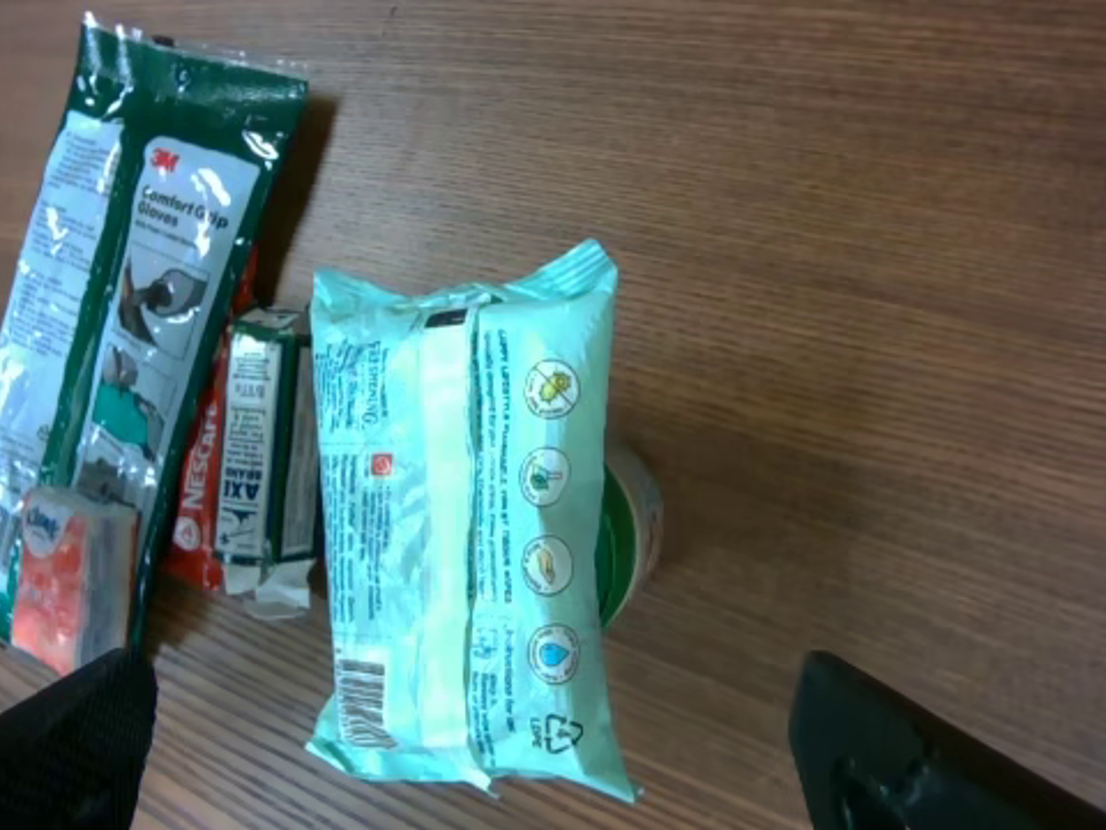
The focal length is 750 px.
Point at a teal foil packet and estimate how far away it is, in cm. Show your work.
Pixel: (461, 370)
Edges: (454, 289), (474, 782)
Apparent size = sqrt((474 - 454)**2 + (782 - 289)**2) = 493 px
True size ~ 11.4 cm
Depth = focal length * true size / apparent size = 750 * 11.4 / 493 = 17.3 cm
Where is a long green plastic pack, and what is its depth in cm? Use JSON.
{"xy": [180, 116], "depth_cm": 32.3}
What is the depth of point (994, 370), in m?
0.221
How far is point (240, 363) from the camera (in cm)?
29.0
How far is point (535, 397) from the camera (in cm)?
16.2
